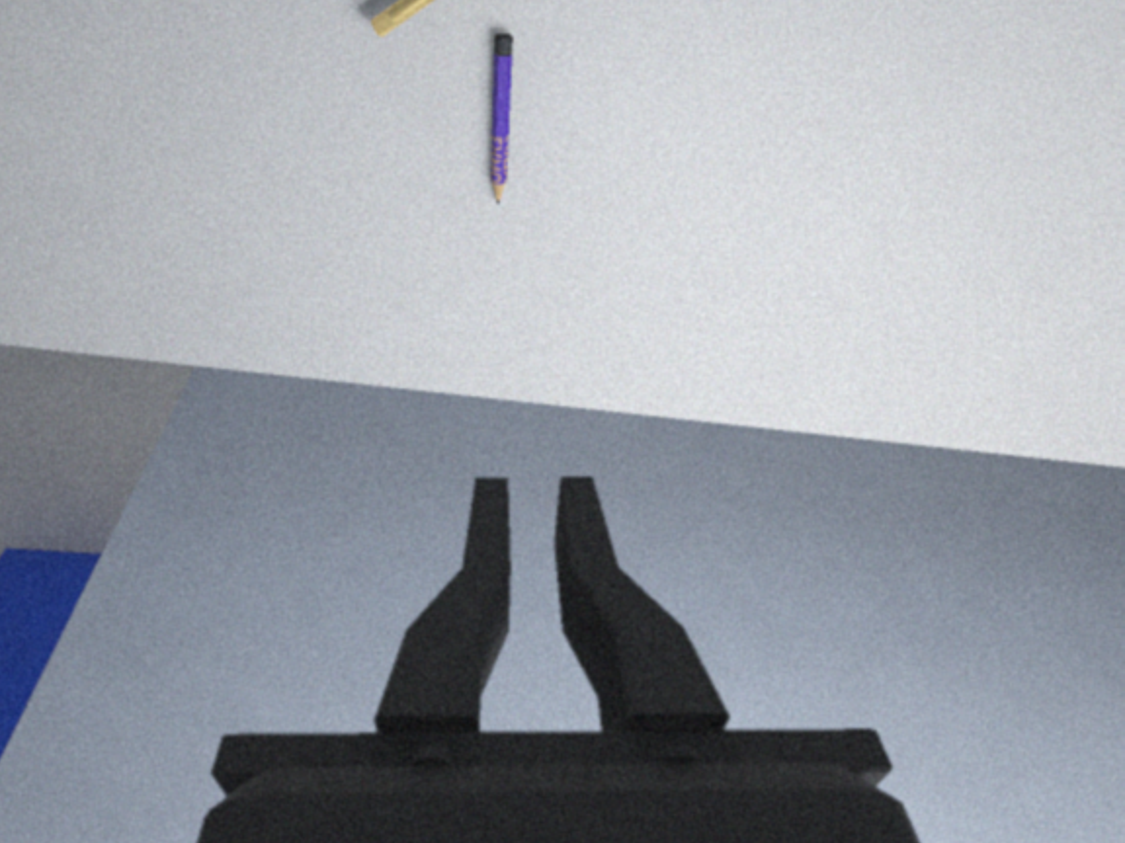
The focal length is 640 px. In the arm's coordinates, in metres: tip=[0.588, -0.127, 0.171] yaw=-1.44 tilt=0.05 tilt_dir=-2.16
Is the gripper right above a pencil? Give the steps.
Pencil: at (500, 112)
Spot straight below the gripper: (488, 108)
Error right in the image: about 0.006 m
Error up in the image: about 0.000 m
Image right, in the arm's axes = (cos(yaw), sin(yaw)) = (cos(-1.44), sin(-1.44)) = (0.130, -0.991)
Image up, in the arm's axes = (-sin(yaw), cos(yaw)) = (0.991, 0.130)
Move = error right * image right + error up * image up = 0.006 * (0.130, -0.991) + 0.000 * (0.991, 0.130) = (0.001, -0.006) m
Goal = tip + move = (0.588, -0.127) + (0.001, -0.006) = (0.589, -0.133) m
Distance to move = sqrt(0.001^2 + (-0.006)^2) = 0.006 m
Lined up (within 0.02 m)? 0.006 < 0.02, so yes
